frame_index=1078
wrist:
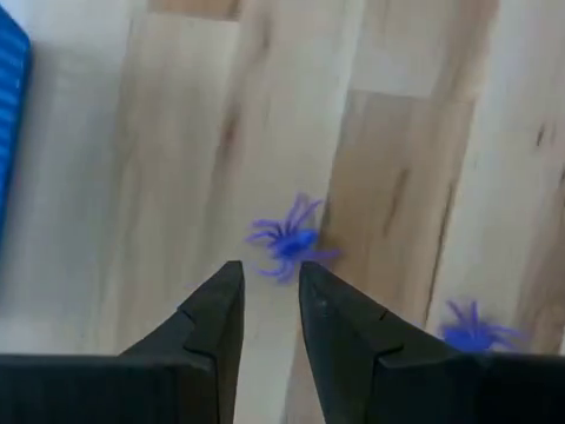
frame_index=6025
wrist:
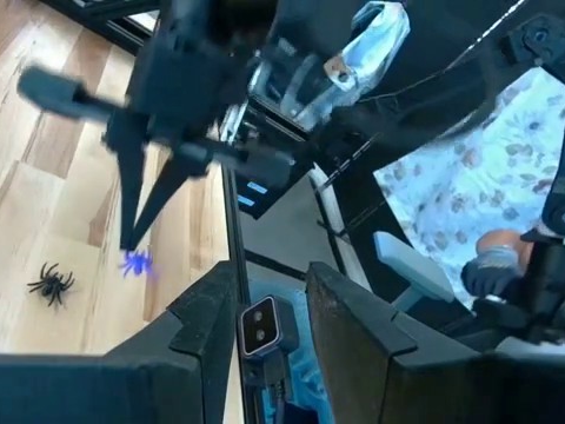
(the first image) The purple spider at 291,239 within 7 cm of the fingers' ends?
yep
